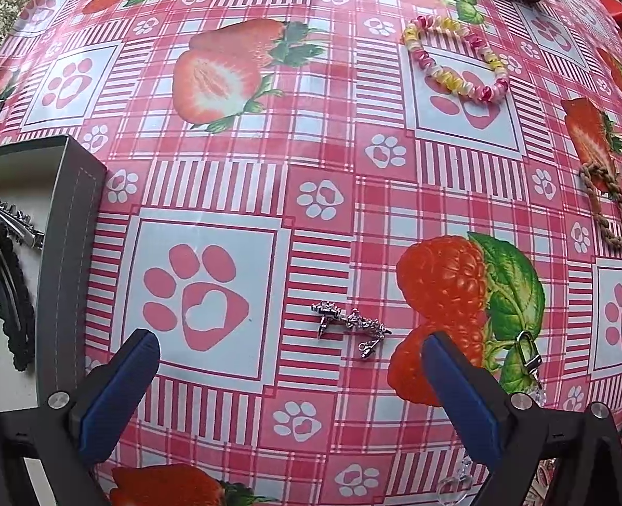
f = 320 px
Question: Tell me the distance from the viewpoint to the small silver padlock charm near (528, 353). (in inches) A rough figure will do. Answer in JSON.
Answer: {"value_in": 5}

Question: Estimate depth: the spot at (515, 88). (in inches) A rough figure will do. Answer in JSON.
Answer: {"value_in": 6}

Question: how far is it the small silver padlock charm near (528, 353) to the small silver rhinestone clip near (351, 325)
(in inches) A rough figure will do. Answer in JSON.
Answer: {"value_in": 4}

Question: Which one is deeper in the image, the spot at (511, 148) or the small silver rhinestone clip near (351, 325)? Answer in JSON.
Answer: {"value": "spot at (511, 148)"}

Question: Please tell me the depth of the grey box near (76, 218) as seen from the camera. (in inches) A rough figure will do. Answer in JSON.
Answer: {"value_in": 5}

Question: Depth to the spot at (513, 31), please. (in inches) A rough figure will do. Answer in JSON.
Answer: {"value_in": 7}

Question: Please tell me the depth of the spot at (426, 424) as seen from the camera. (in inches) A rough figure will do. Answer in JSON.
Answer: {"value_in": 5}

